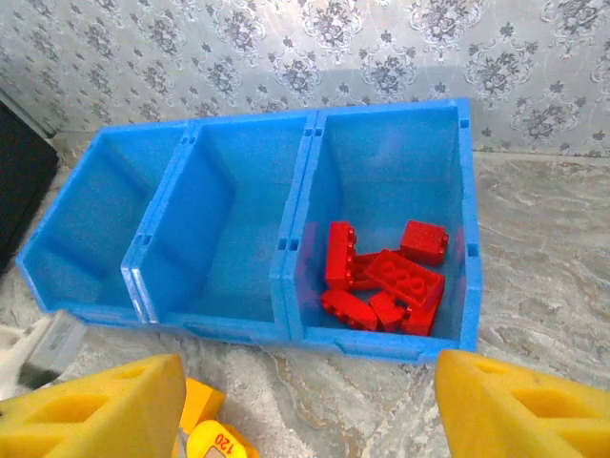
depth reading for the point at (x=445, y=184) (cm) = 43
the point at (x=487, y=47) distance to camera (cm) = 37
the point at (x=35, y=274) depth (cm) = 41
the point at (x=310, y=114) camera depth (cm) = 40
